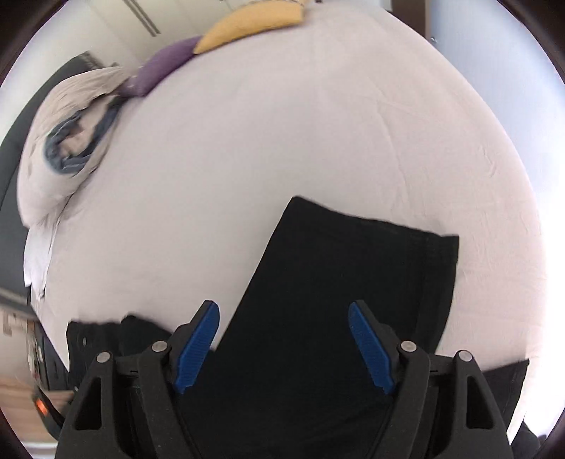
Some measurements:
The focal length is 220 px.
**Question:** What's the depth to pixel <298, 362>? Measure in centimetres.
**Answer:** approx. 19.3 cm

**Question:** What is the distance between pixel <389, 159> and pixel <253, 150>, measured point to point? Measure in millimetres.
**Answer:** approx. 204 mm

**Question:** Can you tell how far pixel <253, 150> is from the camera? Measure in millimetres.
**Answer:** approx. 316 mm

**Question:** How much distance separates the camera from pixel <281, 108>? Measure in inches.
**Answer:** approx. 12.9 in

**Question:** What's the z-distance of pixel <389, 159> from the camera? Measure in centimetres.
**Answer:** approx. 24.6 cm

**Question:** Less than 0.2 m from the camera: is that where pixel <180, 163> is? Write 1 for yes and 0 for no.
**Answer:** 0

